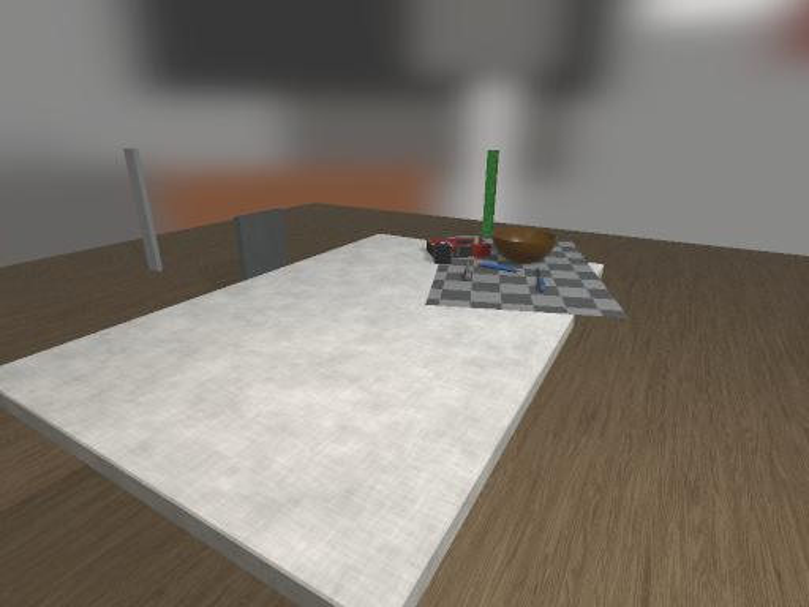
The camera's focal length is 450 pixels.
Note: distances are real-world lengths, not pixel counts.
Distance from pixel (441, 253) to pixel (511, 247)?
159 millimetres
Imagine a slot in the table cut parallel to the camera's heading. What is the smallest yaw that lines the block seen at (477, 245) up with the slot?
79°
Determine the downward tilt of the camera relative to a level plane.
22°
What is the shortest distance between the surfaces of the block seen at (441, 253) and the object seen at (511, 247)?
103 millimetres
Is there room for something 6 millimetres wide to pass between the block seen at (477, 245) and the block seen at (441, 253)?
yes
